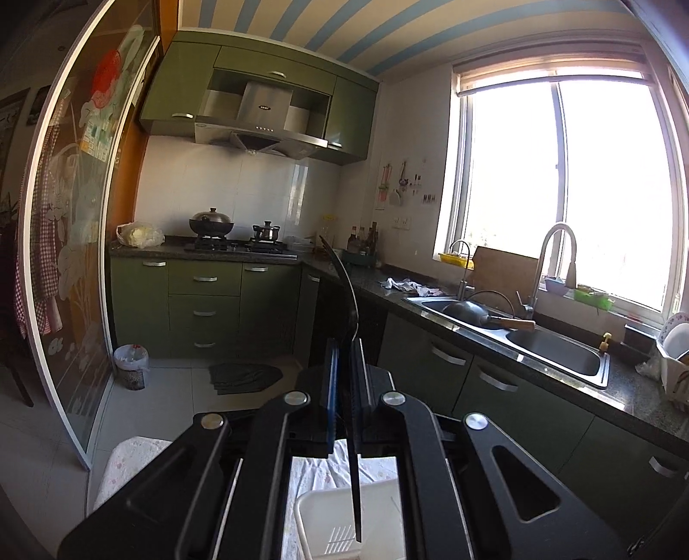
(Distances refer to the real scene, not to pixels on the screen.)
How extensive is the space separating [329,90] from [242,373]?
219.7 cm

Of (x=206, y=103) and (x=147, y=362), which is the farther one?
(x=206, y=103)

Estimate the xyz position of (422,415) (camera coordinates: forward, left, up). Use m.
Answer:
(0.067, -0.023, -0.038)

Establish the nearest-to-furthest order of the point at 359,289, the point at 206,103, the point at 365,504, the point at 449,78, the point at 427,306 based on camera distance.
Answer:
the point at 365,504, the point at 427,306, the point at 359,289, the point at 449,78, the point at 206,103

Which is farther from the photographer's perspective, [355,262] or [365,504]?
[355,262]

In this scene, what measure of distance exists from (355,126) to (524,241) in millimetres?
1531

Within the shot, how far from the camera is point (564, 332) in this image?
0.787 metres

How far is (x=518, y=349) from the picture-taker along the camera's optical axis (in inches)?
23.87

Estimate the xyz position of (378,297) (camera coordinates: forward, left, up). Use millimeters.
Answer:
(1053, -144, -60)

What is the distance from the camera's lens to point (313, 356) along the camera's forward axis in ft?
5.234

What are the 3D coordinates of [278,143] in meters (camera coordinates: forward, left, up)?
(1.700, 0.460, 1.009)

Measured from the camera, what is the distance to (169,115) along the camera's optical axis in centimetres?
121.1

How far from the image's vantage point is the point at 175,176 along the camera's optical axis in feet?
5.415

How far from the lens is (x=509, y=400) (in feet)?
1.776

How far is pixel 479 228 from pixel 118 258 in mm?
2125

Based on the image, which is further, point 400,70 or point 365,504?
point 400,70

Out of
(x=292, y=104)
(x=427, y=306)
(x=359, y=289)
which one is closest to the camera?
(x=427, y=306)

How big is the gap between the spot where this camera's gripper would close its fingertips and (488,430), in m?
0.083

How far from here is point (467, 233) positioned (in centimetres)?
144.3

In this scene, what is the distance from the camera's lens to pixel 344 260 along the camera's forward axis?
1921mm

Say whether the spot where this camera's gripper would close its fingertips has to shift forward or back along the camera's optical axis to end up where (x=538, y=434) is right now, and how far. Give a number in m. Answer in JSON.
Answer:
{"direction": "forward", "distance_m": 0.312}

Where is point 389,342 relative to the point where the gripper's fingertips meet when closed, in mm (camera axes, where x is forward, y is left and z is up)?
(857, -183, -196)

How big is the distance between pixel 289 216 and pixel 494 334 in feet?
6.277

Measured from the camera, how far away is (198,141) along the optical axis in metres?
1.623

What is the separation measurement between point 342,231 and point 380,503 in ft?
7.207

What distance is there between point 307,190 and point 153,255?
1426 mm

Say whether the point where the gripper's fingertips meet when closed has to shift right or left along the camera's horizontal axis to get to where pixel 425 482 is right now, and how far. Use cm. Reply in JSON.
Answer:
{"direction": "right", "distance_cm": 1.8}
